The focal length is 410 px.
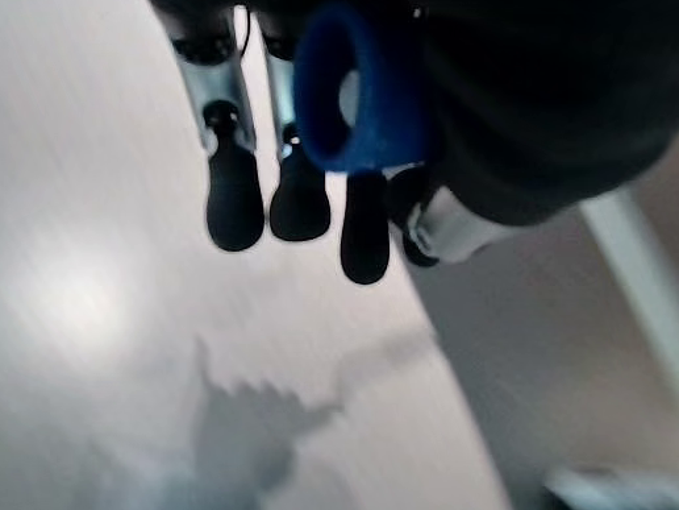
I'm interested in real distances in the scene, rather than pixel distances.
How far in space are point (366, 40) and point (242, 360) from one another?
0.320m

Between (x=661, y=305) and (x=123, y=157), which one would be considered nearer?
(x=661, y=305)

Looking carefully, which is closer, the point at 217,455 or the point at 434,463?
the point at 217,455

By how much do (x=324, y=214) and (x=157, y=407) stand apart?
0.260 metres

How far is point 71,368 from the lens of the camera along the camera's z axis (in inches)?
12.04

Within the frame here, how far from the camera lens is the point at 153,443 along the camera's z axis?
305 millimetres

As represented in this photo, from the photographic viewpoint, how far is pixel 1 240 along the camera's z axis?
32.6cm

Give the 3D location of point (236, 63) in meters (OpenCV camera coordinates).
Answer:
(-0.030, -0.055, 0.125)

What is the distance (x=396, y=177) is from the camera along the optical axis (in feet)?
0.387

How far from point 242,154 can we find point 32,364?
0.279 m

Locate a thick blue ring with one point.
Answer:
(358,87)

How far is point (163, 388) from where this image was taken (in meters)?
0.323

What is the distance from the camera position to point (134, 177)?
38.8cm

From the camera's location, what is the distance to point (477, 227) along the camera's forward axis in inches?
3.52

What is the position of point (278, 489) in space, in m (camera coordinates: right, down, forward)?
(-0.050, 0.191, 0.324)

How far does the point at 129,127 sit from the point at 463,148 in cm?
41.4

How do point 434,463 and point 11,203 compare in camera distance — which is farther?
point 434,463

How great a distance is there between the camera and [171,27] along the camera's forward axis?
106 millimetres
